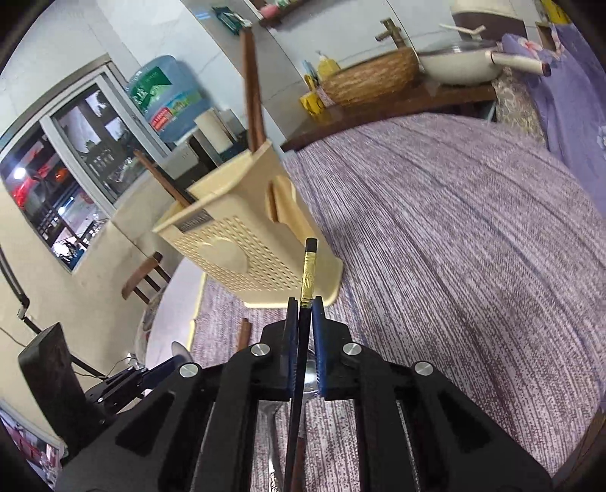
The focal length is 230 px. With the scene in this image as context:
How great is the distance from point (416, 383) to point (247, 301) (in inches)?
9.88

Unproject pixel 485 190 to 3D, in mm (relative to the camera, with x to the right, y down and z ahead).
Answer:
(213, -63, 206)

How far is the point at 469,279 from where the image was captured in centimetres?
16.2

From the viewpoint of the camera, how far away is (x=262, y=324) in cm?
25.6

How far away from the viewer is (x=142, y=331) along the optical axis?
0.650m

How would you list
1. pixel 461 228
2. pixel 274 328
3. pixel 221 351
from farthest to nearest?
pixel 221 351, pixel 461 228, pixel 274 328

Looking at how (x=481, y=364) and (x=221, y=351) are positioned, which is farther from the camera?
(x=221, y=351)

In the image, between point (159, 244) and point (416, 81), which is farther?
point (159, 244)

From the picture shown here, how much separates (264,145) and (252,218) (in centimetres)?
6.1

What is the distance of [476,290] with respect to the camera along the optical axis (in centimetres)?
15.2

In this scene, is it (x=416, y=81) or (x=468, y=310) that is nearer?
(x=468, y=310)

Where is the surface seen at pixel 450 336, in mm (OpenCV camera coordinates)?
(113, 70, 143)

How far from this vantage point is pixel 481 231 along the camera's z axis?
0.595 feet

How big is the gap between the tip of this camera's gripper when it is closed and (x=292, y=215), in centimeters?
8.7

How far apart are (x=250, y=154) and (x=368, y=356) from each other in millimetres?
183

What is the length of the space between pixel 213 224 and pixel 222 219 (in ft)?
0.048

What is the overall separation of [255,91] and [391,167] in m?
0.255

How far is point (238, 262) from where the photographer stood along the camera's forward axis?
205mm

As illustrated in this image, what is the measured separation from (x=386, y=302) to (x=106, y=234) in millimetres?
1052

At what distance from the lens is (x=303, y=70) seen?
939mm

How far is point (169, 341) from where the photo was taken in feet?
1.084

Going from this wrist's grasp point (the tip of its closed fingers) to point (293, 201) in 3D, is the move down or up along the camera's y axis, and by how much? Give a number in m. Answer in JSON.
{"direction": "up", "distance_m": 0.073}

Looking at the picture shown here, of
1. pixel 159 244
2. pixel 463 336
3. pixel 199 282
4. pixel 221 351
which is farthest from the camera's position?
pixel 159 244

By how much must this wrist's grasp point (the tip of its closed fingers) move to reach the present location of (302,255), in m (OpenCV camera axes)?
(-0.002, -0.027, 0.063)

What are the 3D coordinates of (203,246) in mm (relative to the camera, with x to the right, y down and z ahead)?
(-91, 2, 199)

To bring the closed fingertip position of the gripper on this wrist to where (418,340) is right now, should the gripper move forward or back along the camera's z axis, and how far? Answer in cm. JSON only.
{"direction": "forward", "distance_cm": 2.7}

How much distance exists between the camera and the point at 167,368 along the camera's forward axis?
17.1 centimetres
